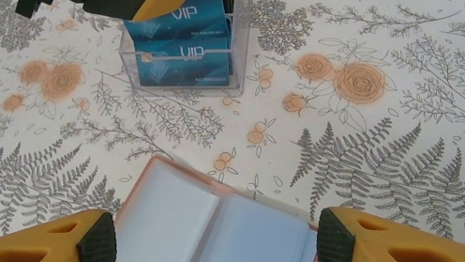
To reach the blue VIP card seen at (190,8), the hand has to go left.
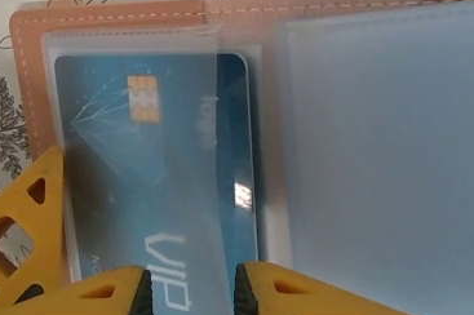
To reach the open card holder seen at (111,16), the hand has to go left.
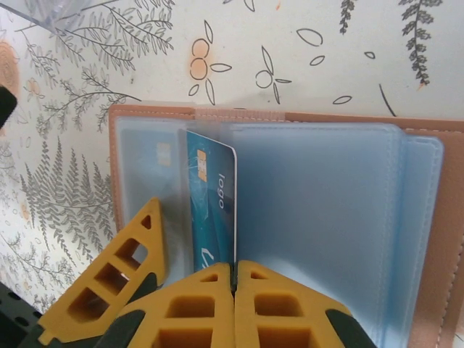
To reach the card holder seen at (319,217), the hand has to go right.
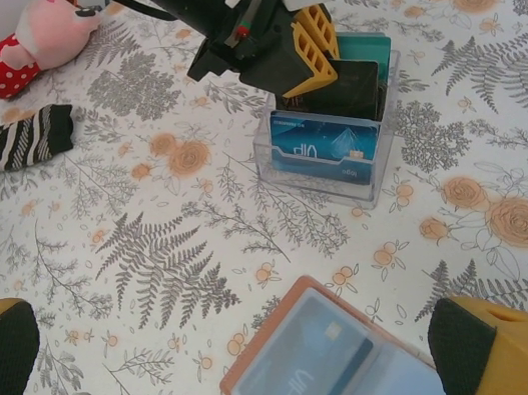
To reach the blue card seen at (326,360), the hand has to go right.
